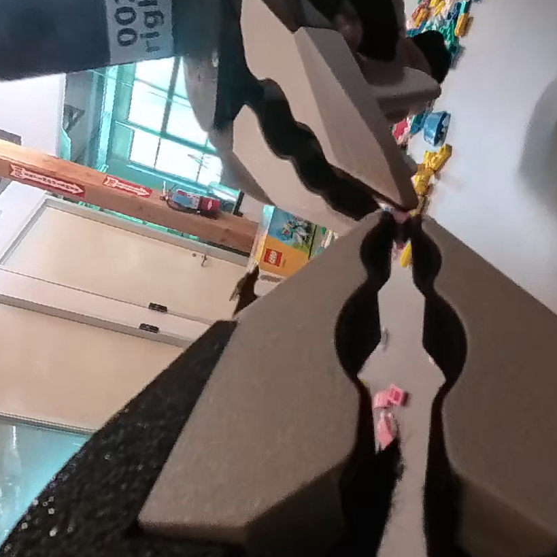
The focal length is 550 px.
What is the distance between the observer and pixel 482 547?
67mm

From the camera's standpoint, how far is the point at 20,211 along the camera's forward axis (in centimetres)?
551.3

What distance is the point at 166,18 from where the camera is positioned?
251mm

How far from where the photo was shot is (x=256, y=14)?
188 mm

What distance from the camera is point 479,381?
0.079m

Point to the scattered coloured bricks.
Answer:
(439, 24)

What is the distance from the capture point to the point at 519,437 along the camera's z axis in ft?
0.228
